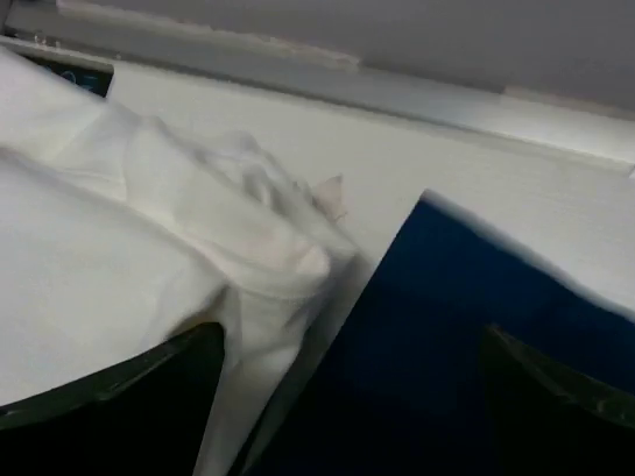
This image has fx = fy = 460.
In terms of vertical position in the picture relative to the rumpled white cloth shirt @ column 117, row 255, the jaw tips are further down.
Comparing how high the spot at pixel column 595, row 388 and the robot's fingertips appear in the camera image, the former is lower.
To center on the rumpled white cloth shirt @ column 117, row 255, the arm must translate left.
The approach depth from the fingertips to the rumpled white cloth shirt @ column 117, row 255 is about 29 mm.
